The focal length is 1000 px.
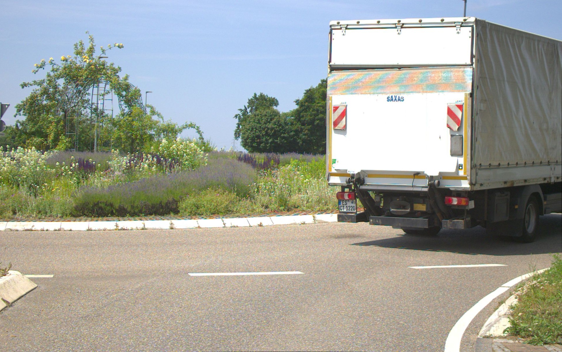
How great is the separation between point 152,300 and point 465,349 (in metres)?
3.60

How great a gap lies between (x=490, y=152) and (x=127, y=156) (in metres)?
10.7

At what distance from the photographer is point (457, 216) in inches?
612

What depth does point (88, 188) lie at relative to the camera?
64.7ft

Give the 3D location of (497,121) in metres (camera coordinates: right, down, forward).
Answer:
(3.27, -0.81, 15.18)

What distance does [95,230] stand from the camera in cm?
1849

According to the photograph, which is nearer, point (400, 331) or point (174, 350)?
point (174, 350)

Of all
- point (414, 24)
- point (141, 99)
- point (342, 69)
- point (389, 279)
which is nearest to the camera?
point (389, 279)

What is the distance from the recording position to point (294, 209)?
2122 cm

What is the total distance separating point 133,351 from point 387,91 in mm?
8679

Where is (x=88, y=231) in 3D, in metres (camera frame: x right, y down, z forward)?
(-3.55, 1.00, 18.46)

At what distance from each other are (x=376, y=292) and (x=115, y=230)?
8.31 metres

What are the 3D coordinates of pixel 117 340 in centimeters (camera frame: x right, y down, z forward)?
(-132, 133, 816)

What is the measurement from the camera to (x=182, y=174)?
21051mm

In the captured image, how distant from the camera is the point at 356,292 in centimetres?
1138

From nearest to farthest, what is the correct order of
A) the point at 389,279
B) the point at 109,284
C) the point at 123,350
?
the point at 123,350 → the point at 109,284 → the point at 389,279

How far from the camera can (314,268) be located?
13.6m

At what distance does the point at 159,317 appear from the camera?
30.9ft

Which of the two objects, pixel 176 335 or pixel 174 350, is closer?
pixel 174 350

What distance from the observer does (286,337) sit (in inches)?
332

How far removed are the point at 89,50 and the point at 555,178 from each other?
1594 centimetres

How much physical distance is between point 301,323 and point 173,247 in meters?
7.18

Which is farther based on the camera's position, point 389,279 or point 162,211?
point 162,211
